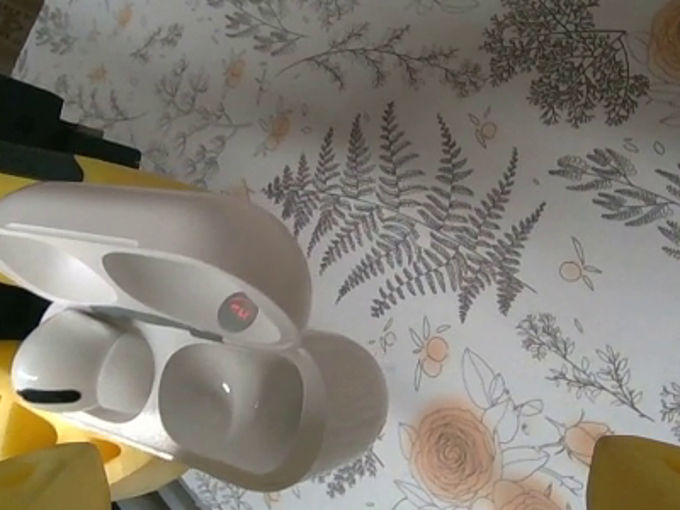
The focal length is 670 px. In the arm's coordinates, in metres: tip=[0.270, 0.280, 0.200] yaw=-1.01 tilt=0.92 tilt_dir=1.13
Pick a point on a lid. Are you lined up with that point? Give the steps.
Lid: pixel (133, 243)
Where the gripper would land, going straight down: (348, 470)
Error right in the image ≈ -0.008 m
Error up in the image ≈ 0.027 m
Image right, in the arm's axes = (cos(yaw), sin(yaw)) = (cos(-1.01), sin(-1.01)) = (0.532, -0.847)
Image up, in the arm's axes = (-sin(yaw), cos(yaw)) = (0.847, 0.532)
Move = error right · image right + error up · image up = -0.008 · (0.532, -0.847) + 0.027 · (0.847, 0.532) = (0.019, 0.021) m
New position = tip + move = (0.270, 0.280) + (0.019, 0.021) = (0.289, 0.301) m
Length of the move = √(0.019² + 0.021²) = 0.028 m
Lined up (within 0.02 m)? 0.028 ≥ 0.02, so no
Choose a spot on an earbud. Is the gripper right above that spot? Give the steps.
Earbud: pixel (72, 379)
Where the gripper would land, going straight down: (348, 470)
Error right in the image ≈ -0.035 m
Error up in the image ≈ 0.014 m
Image right, in the arm's axes = (cos(yaw), sin(yaw)) = (cos(-1.01), sin(-1.01)) = (0.532, -0.847)
Image up, in the arm's axes = (-sin(yaw), cos(yaw)) = (0.847, 0.532)
Move = error right · image right + error up · image up = -0.035 · (0.532, -0.847) + 0.014 · (0.847, 0.532) = (-0.007, 0.037) m
New position = tip + move = (0.270, 0.280) + (-0.007, 0.037) = (0.263, 0.317) m
Length of the move = √((-0.007)² + 0.037²) = 0.038 m
Lined up (within 0.02 m)? 0.038 ≥ 0.02, so no
